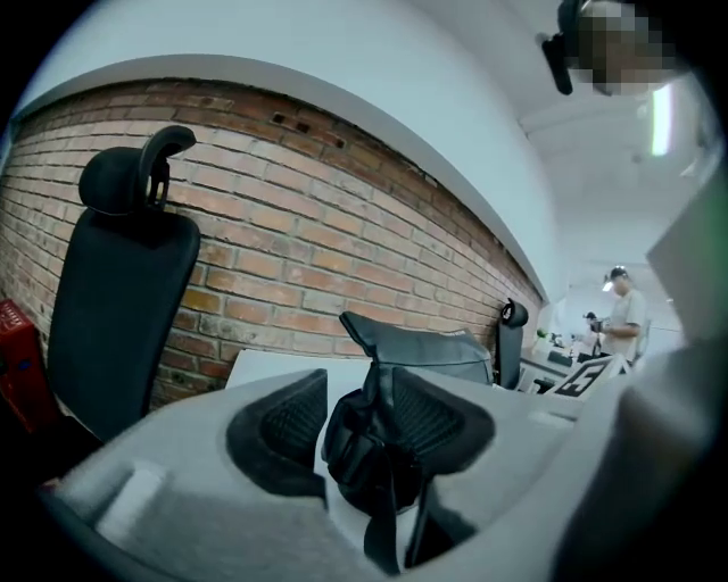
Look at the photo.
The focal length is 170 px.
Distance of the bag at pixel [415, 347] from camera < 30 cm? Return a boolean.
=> True
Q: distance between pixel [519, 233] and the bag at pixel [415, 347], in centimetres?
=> Close to 102.7 cm.
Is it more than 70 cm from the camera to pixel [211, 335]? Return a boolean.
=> False
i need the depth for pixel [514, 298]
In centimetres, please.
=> About 112.8 cm from the camera.
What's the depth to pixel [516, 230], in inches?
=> 27.4 in, roughly.
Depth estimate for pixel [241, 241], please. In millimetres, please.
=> Somewhere near 350 mm.
